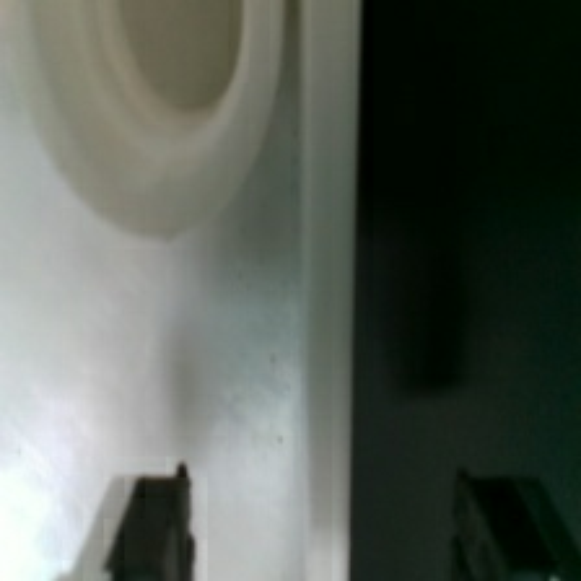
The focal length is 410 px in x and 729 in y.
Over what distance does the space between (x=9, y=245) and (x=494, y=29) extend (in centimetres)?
10.0

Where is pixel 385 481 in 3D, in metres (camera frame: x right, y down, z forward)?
(0.023, 0.028, 0.103)

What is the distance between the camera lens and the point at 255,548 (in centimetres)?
10.3

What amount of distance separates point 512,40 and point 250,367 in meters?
0.066

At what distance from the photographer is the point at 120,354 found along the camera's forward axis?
0.299 ft

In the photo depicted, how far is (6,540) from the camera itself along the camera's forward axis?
0.330ft

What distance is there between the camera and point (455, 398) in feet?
0.325

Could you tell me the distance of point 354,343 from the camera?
3.53 inches

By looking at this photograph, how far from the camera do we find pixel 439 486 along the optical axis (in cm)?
10.5

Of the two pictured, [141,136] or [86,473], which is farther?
[86,473]

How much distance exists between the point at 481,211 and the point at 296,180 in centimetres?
4.0

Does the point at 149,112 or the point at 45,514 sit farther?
the point at 45,514

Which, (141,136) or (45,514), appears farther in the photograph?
(45,514)

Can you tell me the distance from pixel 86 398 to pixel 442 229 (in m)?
0.082

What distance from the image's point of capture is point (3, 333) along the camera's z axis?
88 millimetres

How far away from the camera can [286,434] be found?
0.098m

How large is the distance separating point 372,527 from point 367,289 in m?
0.039

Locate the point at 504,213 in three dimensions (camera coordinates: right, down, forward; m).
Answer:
(0.045, -0.009, 0.089)

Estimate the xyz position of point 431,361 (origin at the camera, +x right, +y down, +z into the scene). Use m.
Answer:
(0.032, 0.010, 0.097)

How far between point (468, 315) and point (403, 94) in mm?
33

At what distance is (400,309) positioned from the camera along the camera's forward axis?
0.094 meters
